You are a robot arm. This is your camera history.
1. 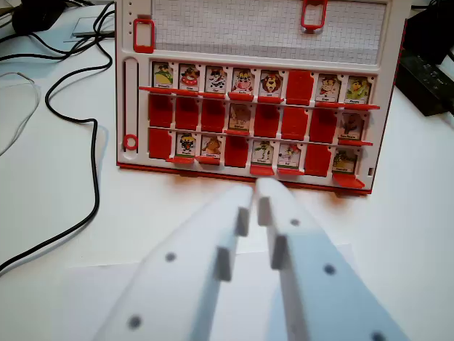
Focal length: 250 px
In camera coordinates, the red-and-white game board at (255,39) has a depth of 26.7 cm.
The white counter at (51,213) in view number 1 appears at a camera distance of 29.2 cm.
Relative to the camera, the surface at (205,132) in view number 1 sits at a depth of 29.7 cm.
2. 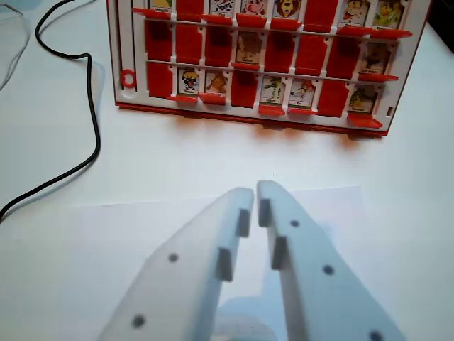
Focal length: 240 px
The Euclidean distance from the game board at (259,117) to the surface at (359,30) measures 12.2 cm.
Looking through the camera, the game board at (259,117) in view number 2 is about 27.8 cm away.
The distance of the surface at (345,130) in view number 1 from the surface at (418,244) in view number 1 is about 14.1 cm.
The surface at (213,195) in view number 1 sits 30.4 cm from the camera.
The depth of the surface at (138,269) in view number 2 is 22.5 cm.
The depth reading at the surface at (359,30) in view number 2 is 22.5 cm.
